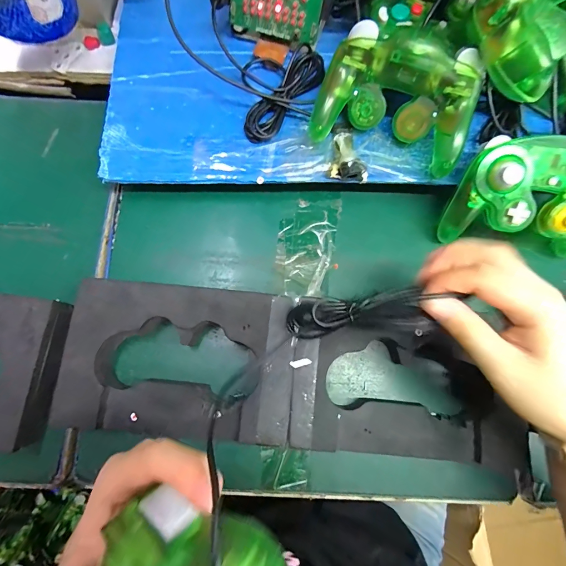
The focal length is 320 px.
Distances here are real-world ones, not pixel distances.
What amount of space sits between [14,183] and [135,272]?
17.0 cm

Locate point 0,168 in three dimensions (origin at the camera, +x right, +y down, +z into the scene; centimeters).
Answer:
(-30.6, -12.4, 34.2)

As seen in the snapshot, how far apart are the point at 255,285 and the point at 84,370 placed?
0.540 feet

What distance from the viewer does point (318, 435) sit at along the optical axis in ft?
0.849

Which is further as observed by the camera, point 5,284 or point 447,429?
point 5,284

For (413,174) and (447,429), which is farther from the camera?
(413,174)

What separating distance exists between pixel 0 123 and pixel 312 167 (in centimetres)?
34.8

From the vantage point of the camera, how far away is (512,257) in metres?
0.204

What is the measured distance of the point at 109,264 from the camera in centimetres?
32.5

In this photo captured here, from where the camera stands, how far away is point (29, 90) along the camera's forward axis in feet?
1.194

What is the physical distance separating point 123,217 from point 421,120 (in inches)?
12.06

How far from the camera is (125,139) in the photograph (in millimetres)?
311

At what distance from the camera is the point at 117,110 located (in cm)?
31.6

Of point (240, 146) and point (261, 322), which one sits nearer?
point (261, 322)

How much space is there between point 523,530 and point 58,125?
0.938 m

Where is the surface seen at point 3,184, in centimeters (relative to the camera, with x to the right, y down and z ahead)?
(-30.0, -10.5, 33.9)

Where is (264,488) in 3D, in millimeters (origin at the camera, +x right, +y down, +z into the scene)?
(-16, 182, 280)

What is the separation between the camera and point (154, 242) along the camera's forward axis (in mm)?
328

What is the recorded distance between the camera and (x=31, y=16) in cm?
27.8

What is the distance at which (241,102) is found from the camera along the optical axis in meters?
0.322

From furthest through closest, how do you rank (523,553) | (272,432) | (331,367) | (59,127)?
(523,553), (59,127), (331,367), (272,432)

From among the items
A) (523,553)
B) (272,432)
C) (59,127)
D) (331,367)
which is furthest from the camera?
(523,553)

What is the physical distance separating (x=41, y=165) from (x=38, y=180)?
0.056ft
